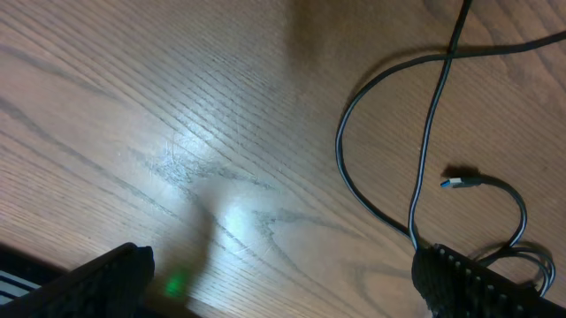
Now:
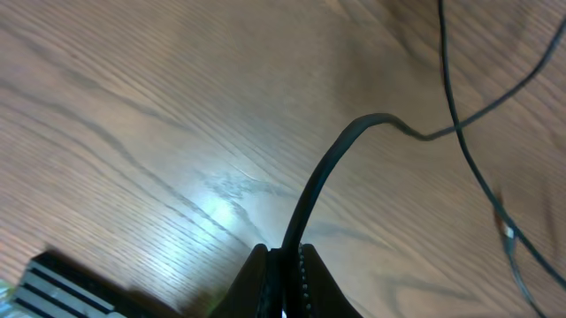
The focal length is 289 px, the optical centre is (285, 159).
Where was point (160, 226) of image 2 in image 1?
[97, 210]
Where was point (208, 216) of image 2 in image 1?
[153, 201]
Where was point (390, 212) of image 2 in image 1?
[368, 201]
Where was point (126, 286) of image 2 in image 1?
[70, 268]
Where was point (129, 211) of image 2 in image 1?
[55, 193]
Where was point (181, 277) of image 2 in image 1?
hidden
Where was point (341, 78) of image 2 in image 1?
[320, 30]
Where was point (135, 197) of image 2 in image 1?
[59, 178]
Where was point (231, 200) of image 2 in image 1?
[178, 185]
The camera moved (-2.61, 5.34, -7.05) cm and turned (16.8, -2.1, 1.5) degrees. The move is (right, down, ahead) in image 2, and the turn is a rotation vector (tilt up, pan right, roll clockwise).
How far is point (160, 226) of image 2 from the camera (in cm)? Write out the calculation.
Same point in image 1: (97, 210)
Lens distortion: small
With the camera's turn undone = (97, 210) rotated by (-16.8, 2.1, -1.5) degrees = (96, 308)
Parallax in y = 308 - 226 = 82 px
Pixels from centre = 308 - 159 = 149 px
Depth = (focal length × move down - pixels from centre × move ahead) / parallax = (289 × 5.34 - 149 × (-7.05)) / 82 = (1543.26 - (-1050.45)) / 82 = 2593.71 / 82 = 31.6 cm
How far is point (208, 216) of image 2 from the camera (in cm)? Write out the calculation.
Same point in image 1: (153, 201)
Lens distortion: small
With the camera's turn undone = (153, 201) rotated by (-16.8, 2.1, -1.5) degrees = (156, 296)
Parallax in y = 296 - 216 = 80 px
Pixels from centre = 296 - 159 = 137 px
Depth = (focal length × move down - pixels from centre × move ahead) / parallax = (289 × 5.34 - 137 × (-7.05)) / 80 = (1543.26 - (-965.85)) / 80 = 2509.11 / 80 = 31.4 cm
